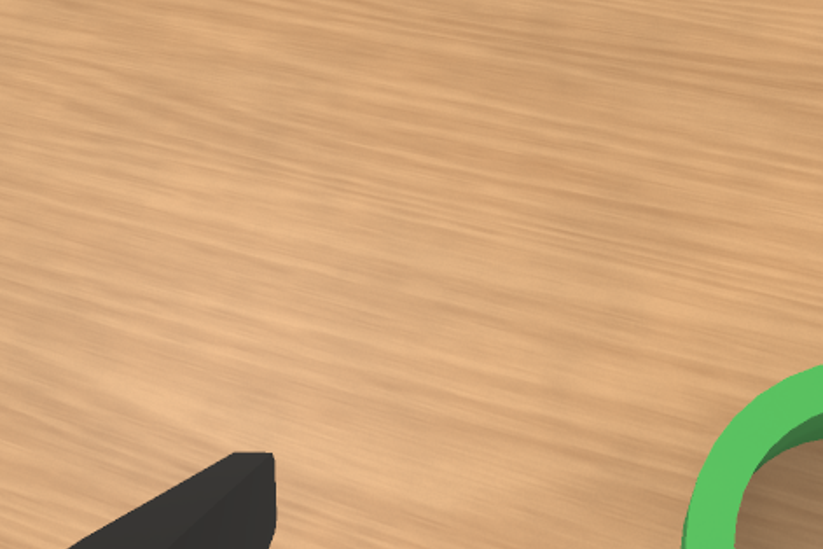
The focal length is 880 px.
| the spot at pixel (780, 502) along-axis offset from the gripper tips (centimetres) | 11.7 |
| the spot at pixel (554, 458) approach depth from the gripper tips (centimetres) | 13.3 |
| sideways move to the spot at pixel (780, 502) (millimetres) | right by 75 |
